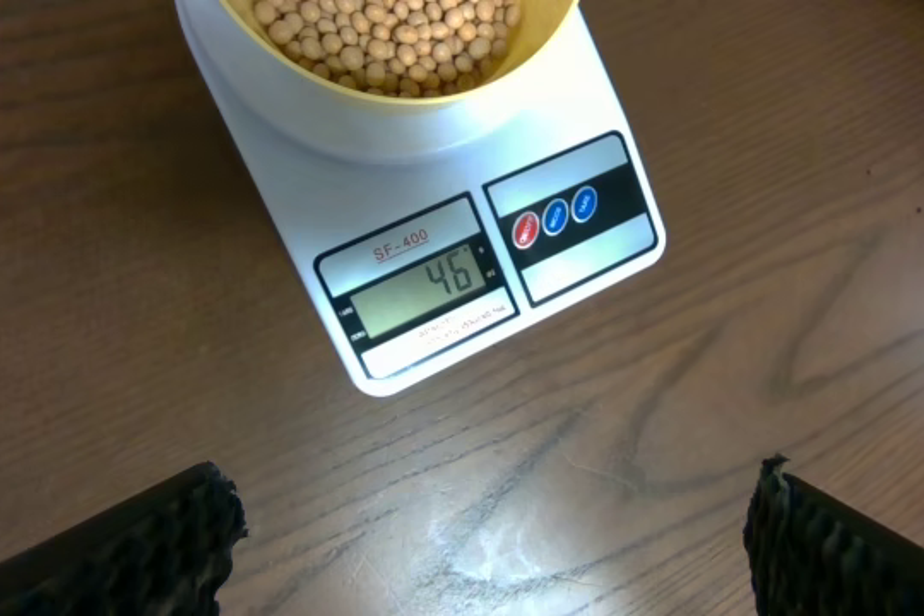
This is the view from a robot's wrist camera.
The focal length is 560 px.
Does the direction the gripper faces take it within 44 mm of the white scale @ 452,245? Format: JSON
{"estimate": true}
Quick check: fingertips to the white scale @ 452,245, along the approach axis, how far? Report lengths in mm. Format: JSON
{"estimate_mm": 141}
